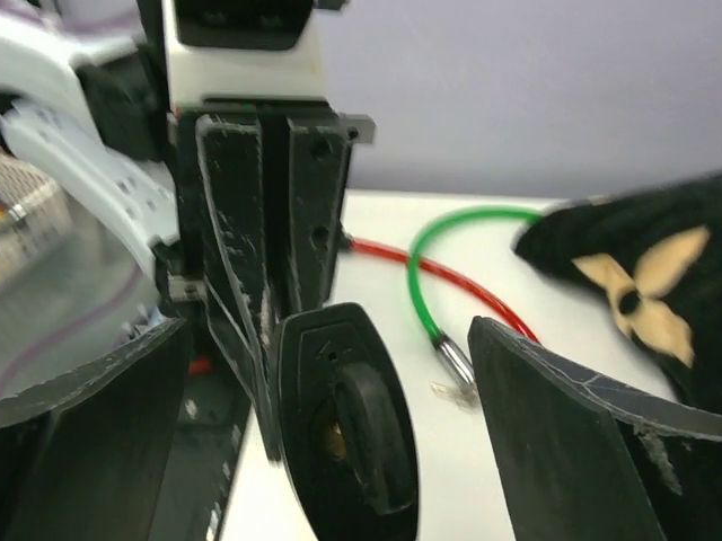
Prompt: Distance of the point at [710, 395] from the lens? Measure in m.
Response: About 0.408 meters.

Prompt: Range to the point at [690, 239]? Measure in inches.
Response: About 17.5 inches.

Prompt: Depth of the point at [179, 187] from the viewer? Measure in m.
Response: About 0.182 meters.

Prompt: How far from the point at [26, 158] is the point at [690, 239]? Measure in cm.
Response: About 60.5 centimeters.

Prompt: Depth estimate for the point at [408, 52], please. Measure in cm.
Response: About 59.8 centimeters.

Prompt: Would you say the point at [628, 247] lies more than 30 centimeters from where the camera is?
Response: Yes.

